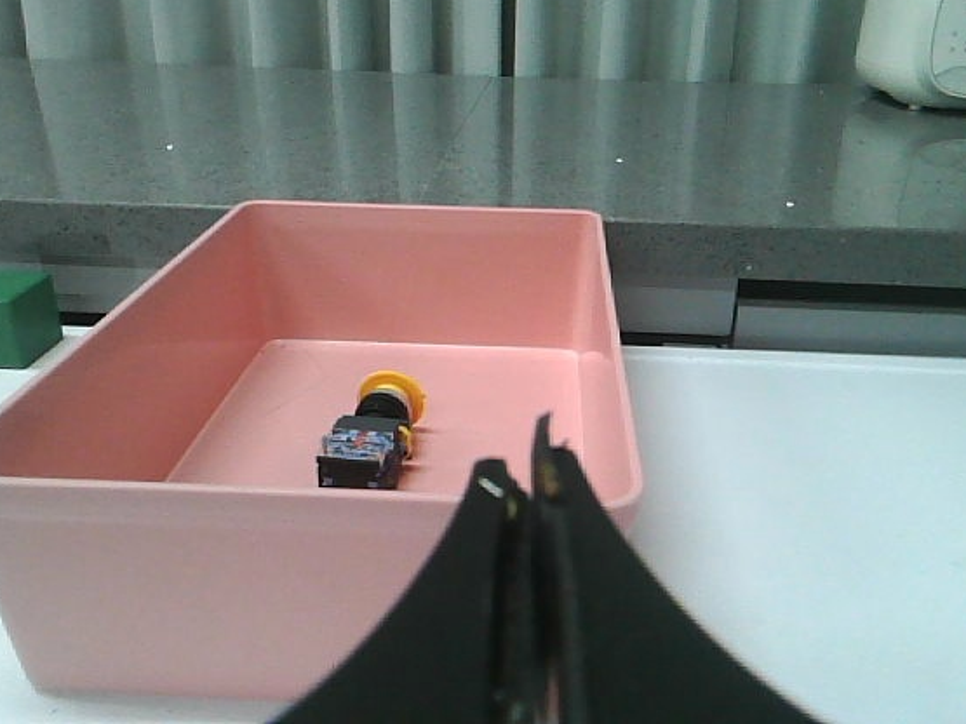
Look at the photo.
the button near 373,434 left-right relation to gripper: left
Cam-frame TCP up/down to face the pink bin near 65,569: down
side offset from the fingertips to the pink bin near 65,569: left: 157 mm
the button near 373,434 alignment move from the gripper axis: left: 75 mm, then down: 151 mm
